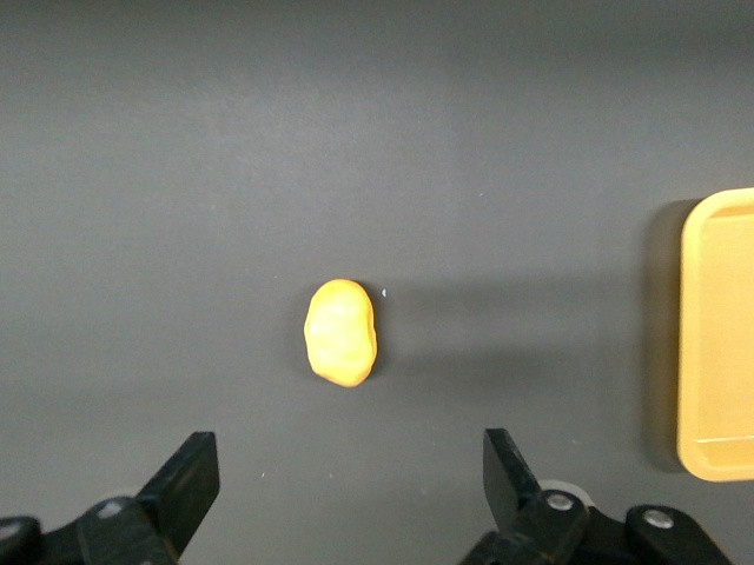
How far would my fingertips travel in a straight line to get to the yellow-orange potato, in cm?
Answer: 21.2
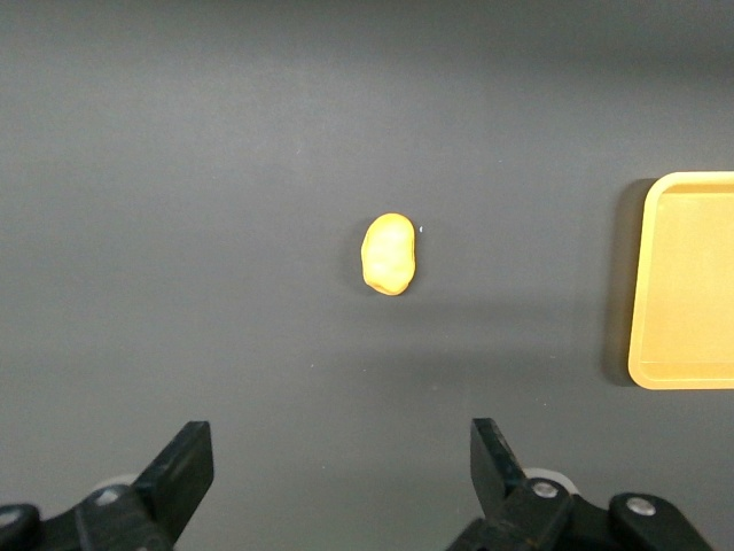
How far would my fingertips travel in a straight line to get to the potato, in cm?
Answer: 34.4
